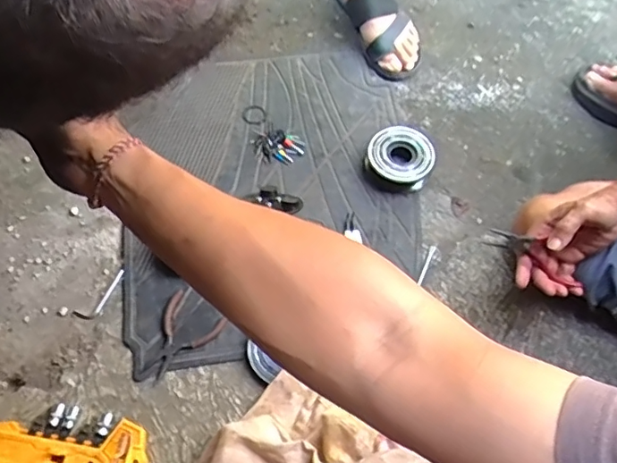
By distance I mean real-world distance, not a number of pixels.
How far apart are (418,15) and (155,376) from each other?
0.845 metres

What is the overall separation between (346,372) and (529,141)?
2.360ft

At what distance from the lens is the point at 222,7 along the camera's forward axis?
0.689ft

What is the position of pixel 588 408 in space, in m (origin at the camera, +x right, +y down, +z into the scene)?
(0.125, 0.079, 0.230)

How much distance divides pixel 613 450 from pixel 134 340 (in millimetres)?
628

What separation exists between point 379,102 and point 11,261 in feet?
2.176

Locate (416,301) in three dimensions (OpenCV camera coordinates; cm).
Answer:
(6.5, 4.3, 31.3)

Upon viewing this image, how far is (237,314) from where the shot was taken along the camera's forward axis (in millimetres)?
343

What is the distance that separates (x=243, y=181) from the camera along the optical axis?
841 millimetres

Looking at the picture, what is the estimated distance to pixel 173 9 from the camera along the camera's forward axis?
0.620ft

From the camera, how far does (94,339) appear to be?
2.390ft

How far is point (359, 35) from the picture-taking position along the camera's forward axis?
3.300ft

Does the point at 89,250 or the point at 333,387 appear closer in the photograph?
the point at 333,387

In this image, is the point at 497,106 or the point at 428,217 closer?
the point at 428,217

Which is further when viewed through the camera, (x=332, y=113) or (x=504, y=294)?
(x=332, y=113)

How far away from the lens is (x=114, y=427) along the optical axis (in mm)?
652

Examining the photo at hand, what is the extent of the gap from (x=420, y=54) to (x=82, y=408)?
0.831m

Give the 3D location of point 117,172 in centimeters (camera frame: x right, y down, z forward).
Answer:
(-14.4, -4.5, 39.0)

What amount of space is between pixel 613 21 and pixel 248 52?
2.442ft

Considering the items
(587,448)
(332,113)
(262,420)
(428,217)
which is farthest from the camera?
(332,113)

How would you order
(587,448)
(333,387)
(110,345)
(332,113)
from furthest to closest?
(332,113) > (110,345) > (333,387) > (587,448)

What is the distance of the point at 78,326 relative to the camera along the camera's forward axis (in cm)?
73.9

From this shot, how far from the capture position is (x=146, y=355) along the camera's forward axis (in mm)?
706
